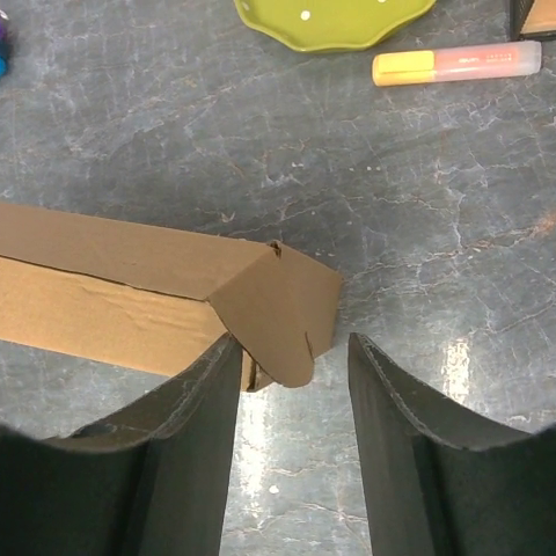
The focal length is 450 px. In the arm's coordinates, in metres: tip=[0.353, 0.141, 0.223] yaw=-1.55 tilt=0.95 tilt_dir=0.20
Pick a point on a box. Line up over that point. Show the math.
Box: at (125, 294)
Where the gripper would land: (360, 322)
Gap right in the picture ≈ -0.070 m
Gap up in the picture ≈ 0.016 m
Picture right, in the arm's axes = (cos(yaw), sin(yaw)) = (cos(-1.55), sin(-1.55)) = (0.021, -1.000)
Picture up, in the arm's axes = (-sin(yaw), cos(yaw)) = (1.000, 0.021)
Move = gap right × picture right + gap up × picture up = -0.070 × (0.021, -1.000) + 0.016 × (1.000, 0.021) = (0.015, 0.070) m
New position = tip + move = (0.353, 0.141) + (0.015, 0.070) = (0.368, 0.211) m
Length of the move = √(0.015² + 0.070²) = 0.072 m
Lined up already (within 0.02 m)? 0.072 ≥ 0.02, so no
